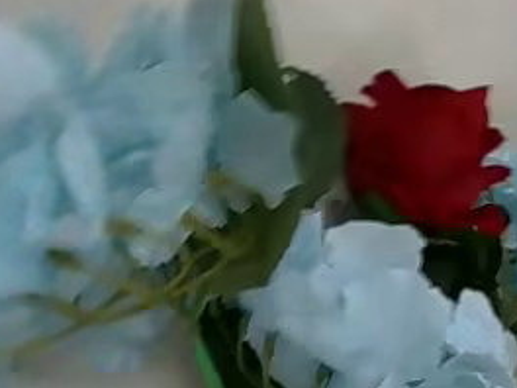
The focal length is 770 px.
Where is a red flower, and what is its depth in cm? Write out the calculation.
Location: (429, 157)
Edges: (421, 224), (432, 84)
Apparent size = sqrt((432 - 421)^2 + (224 - 84)^2) = 140 px
True size: about 6.1 cm
Distance = focal length * true size / apparent size = 770 * 6.1 / 140 = 33.5 cm
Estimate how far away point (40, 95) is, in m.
0.19
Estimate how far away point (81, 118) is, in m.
0.18
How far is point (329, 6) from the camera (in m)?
0.37
